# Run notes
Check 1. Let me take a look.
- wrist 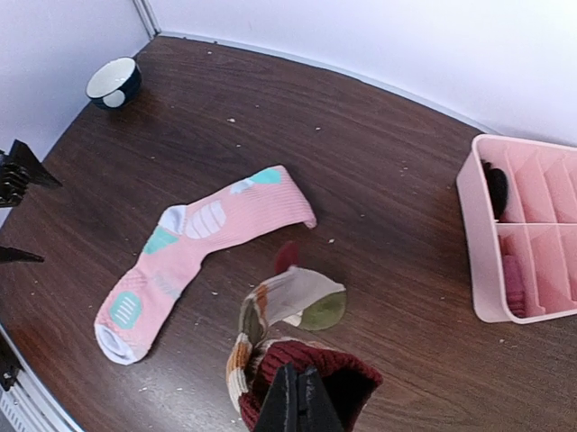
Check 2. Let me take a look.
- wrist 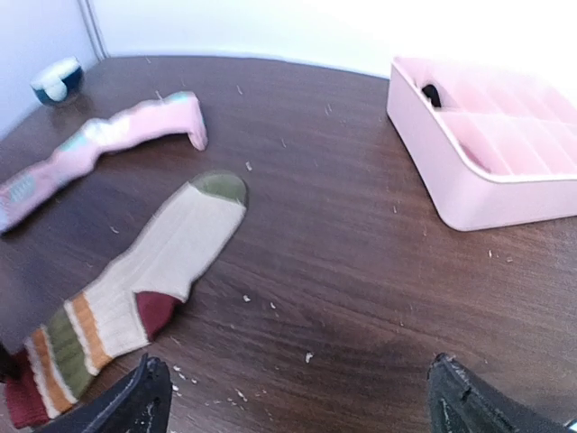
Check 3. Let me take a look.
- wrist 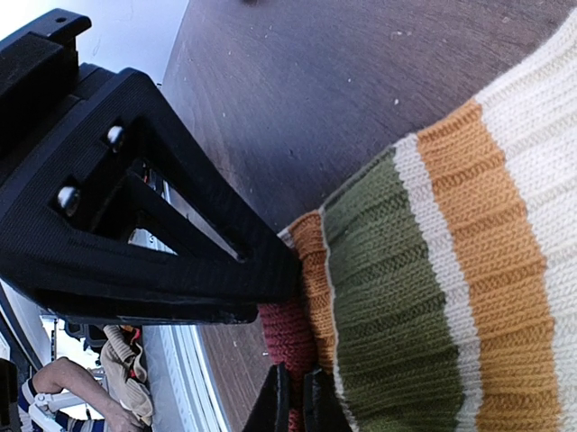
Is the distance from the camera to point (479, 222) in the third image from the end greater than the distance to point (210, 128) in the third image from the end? no
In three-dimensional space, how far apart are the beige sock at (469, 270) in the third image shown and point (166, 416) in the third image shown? approx. 44.4 cm
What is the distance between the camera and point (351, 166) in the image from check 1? approx. 42.4 cm
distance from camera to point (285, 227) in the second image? approx. 28.0 cm
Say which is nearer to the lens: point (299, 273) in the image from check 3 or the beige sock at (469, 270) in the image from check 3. the beige sock at (469, 270) in the image from check 3
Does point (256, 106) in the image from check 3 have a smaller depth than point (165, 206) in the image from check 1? yes
